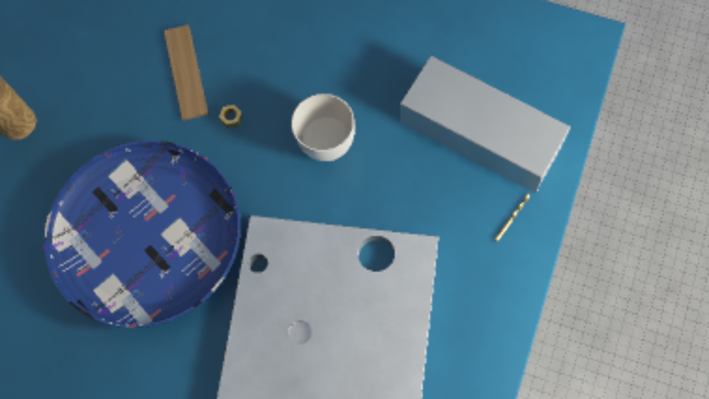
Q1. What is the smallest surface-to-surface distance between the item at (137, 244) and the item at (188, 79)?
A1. About 3.6 centimetres

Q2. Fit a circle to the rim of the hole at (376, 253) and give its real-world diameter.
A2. About 3.5 centimetres

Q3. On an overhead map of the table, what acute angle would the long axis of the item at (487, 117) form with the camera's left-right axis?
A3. About 31 degrees

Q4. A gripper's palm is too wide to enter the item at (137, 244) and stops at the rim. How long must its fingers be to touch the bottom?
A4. About 1.8 centimetres

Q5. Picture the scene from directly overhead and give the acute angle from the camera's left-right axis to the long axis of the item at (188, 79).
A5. About 76 degrees

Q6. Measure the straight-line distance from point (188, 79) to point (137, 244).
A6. About 17.6 centimetres

